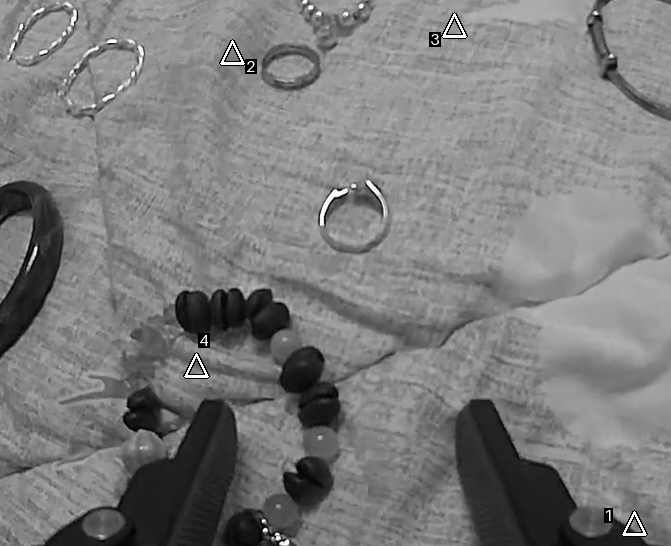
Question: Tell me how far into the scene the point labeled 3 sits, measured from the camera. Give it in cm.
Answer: 18.4 centimetres, roughly.

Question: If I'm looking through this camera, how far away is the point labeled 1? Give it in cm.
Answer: Its depth is about 9.7 centimetres.

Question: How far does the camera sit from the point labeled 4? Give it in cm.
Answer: I'd estimate 14.2 centimetres.

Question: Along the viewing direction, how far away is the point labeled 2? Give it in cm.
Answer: 19.6 centimetres or so.

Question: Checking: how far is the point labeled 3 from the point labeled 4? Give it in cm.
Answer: ~14.0 centimetres

